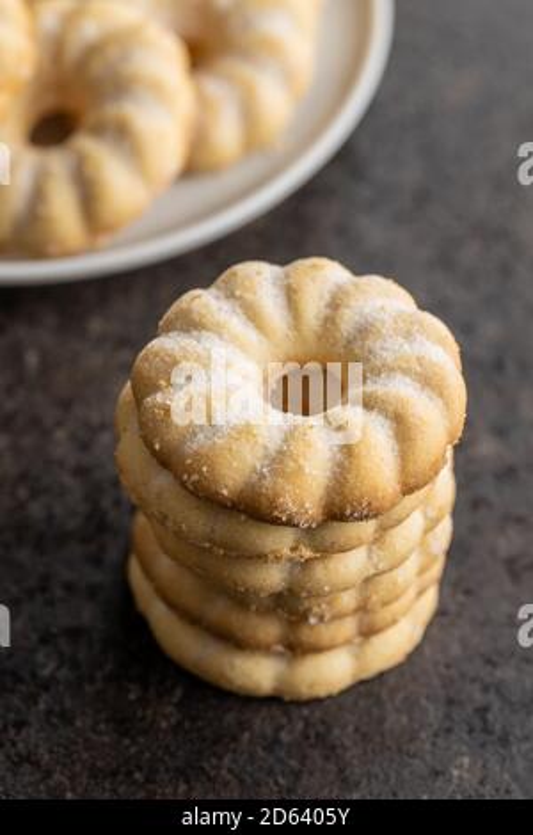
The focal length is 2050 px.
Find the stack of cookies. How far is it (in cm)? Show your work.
Pixel: (292, 484)
Endpoints: (274, 693), (310, 260)
Apparent span = √((310 − 274)² + (693 − 260)²) = 434 px
Actual span ≈ 8.0 cm
Distance from the camera = focal length × actual span ÷ apparent span = 2050 × 8.0 ÷ 434 = 37.8 cm
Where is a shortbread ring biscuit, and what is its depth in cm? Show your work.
Pixel: (299, 443)
Endpoints: (132, 382), (462, 404)
Apparent span = √((462 − 132)² + (404 − 382)²) = 331 px
Actual span ≈ 6.0 cm
Distance from the camera = focal length × actual span ÷ apparent span = 2050 × 6.0 ÷ 331 = 37.2 cm
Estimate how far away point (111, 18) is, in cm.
47.7
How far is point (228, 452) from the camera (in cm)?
36.3
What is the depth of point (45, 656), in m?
0.424
